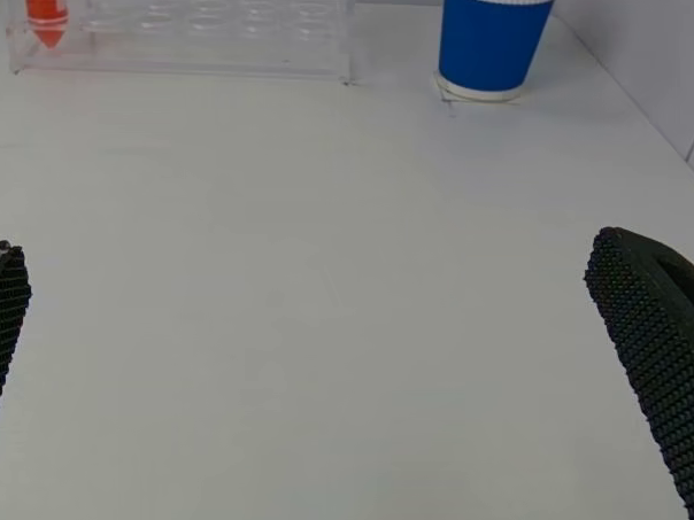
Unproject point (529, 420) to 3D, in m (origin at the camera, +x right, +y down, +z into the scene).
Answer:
(0.068, 0.061, 0.291)

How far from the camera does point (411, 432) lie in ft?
0.917

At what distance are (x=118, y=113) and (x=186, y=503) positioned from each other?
0.295 meters

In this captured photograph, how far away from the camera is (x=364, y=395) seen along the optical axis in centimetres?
29.2

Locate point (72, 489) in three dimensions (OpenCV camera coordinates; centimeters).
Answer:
(-9.2, 7.7, 23.9)

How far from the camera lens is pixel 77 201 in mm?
378

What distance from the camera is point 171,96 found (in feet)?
1.596

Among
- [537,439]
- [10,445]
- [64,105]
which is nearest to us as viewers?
[10,445]

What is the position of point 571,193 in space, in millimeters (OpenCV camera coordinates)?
(123, -36, 437)

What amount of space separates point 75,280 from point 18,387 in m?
0.067

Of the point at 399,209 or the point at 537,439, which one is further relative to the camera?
the point at 399,209

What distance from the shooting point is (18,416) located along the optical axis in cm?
26.1

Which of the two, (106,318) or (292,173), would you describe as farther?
(292,173)

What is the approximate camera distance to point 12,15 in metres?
0.486

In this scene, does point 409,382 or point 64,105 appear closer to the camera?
point 409,382

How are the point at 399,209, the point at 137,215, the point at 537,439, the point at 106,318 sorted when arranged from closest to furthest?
1. the point at 537,439
2. the point at 106,318
3. the point at 137,215
4. the point at 399,209

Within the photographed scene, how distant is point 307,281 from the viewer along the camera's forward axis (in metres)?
0.346

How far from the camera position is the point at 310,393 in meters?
0.289

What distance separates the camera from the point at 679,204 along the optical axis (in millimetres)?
440

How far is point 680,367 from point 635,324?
0.014 metres

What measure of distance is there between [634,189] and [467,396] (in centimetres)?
20.9

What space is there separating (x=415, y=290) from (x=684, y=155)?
236 millimetres

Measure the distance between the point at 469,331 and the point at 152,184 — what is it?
186 millimetres
